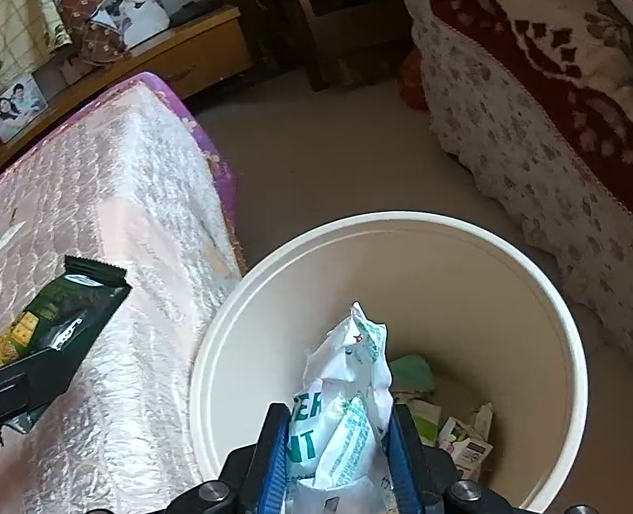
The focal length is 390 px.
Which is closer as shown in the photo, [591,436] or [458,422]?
[458,422]

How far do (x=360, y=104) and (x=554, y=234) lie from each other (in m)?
0.840

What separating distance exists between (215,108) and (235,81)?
5.95 inches

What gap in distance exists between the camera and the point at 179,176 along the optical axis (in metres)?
0.488

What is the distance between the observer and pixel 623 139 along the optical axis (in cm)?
30.6

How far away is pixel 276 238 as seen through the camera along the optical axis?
89.8 centimetres

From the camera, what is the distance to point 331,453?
0.093 meters

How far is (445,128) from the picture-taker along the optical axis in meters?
0.823

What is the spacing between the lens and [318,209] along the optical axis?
0.922m

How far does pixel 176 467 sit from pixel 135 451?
0.096 feet

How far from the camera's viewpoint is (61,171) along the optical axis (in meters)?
0.429

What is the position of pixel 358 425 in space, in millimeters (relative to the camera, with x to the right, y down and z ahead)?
(11, 45, 98)

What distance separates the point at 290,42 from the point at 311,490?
155.3 centimetres

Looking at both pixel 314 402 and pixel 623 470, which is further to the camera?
pixel 623 470

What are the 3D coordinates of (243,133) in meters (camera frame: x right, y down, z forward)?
(-0.251, -0.431, 1.301)

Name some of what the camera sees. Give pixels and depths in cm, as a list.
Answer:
- crumpled white wrapper [344, 426]: 9.7 cm
- cream bin [551, 312]: 22.0 cm
- litter [462, 433]: 33.1 cm

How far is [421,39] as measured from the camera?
0.701m

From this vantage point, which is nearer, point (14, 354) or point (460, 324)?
point (14, 354)
